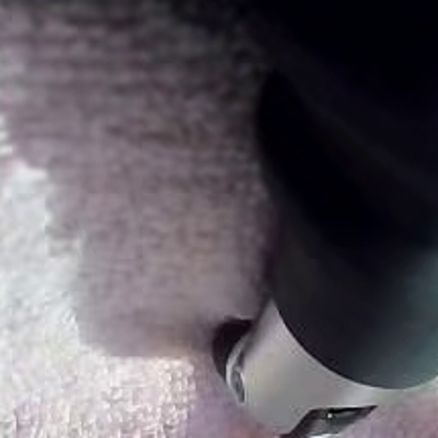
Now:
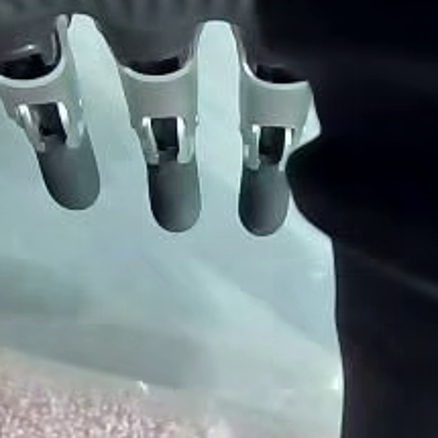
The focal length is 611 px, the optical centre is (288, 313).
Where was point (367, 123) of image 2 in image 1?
on the gripper
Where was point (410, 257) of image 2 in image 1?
on the gripper
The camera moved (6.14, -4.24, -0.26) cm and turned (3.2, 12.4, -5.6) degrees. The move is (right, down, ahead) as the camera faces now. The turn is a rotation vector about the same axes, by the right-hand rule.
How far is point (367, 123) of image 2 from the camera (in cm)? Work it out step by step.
In image 1: it moves with the camera, so can't triangulate
Estimated depth ≈ 5.0 cm
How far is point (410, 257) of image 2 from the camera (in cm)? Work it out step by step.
In image 1: it moves with the camera, so can't triangulate
Estimated depth ≈ 5.0 cm
